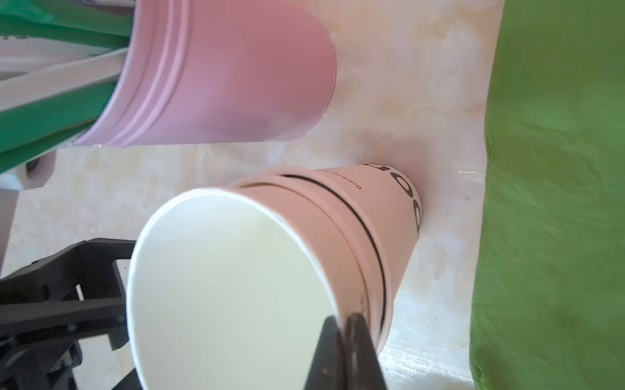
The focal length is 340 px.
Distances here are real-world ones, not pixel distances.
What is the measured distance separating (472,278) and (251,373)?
0.149m

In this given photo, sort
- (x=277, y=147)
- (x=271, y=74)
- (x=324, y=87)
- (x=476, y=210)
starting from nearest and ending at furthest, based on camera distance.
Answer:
(x=271, y=74), (x=476, y=210), (x=324, y=87), (x=277, y=147)

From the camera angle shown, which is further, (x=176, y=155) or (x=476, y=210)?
(x=176, y=155)

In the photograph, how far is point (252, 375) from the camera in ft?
0.495

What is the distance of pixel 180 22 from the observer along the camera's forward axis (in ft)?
0.438

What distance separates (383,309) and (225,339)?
2.79 inches

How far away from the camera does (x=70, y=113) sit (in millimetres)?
121

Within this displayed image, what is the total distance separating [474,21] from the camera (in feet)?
0.643

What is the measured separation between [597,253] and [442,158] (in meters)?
0.097

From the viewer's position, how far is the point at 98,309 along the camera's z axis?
14.6 cm

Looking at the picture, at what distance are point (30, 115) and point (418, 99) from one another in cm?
19.9

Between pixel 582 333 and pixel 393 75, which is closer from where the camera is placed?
pixel 582 333

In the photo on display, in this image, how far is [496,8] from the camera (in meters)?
0.189

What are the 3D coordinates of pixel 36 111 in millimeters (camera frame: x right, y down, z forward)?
(-86, -25, 111)

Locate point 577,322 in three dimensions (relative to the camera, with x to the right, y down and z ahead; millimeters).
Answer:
(120, 53, 150)

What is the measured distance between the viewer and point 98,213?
42.0 centimetres

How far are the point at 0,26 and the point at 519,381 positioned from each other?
22.5cm

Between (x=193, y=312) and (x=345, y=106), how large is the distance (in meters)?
0.164

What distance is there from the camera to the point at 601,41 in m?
0.130

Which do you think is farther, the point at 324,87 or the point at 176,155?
the point at 176,155

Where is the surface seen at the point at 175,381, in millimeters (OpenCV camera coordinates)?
(-48, 62, 138)

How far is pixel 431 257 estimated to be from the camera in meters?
0.233

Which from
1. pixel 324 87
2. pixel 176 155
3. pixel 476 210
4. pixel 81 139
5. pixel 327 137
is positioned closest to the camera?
pixel 81 139
